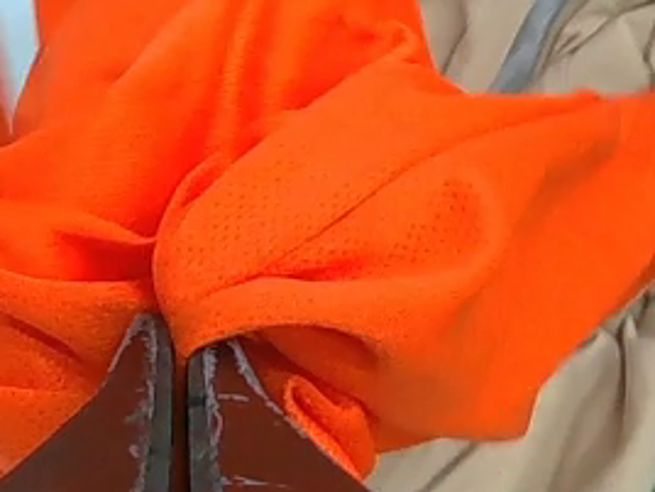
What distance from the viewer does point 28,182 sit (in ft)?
0.50

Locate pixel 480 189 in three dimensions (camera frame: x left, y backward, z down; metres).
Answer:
(-0.022, -0.147, -0.008)

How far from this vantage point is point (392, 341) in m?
0.14

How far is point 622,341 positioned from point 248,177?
308 mm

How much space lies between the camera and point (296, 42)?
16.2cm

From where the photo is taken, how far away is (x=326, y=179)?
0.14 meters

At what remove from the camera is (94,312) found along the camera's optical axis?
13.8 cm

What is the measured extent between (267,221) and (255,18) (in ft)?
0.13

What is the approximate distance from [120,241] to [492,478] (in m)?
0.30

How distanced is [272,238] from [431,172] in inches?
1.04

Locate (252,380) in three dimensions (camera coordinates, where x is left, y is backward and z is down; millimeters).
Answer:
(9, -114, 16)

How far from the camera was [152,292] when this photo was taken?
5.59 inches

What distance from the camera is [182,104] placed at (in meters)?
0.15

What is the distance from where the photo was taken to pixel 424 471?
16.02 inches

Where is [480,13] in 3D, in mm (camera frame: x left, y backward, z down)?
(-65, -424, -101)

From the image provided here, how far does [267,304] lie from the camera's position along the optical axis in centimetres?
13.3

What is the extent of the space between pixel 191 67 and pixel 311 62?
22 mm

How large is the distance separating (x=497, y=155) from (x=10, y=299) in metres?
0.08
